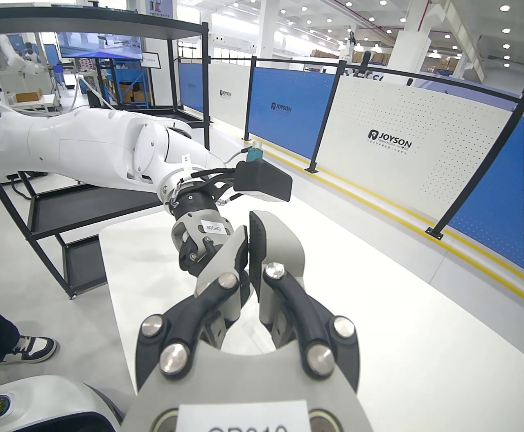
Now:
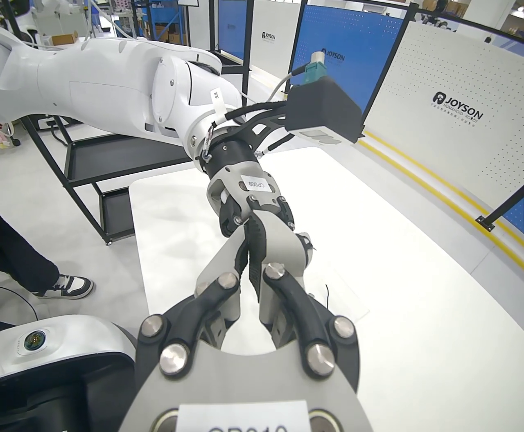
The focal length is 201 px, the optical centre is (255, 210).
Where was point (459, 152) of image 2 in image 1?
[398, 176]
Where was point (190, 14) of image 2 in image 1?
[152, 75]
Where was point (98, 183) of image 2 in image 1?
[62, 234]
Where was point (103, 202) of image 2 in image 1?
[67, 254]
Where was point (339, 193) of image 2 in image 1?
[297, 219]
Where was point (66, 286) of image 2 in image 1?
[27, 348]
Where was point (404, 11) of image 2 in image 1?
[336, 68]
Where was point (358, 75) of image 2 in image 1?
[306, 121]
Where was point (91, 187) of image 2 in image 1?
[53, 239]
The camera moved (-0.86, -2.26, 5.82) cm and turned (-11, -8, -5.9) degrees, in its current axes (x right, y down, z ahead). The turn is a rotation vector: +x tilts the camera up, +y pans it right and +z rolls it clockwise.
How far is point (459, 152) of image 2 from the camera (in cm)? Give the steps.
Same point in image 1: (398, 176)
Lens distortion: too large to triangulate
Depth: about 130.7 cm
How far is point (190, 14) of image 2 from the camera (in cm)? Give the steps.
Same point in image 1: (152, 75)
Lens distortion: too large to triangulate
Depth: about 224.1 cm
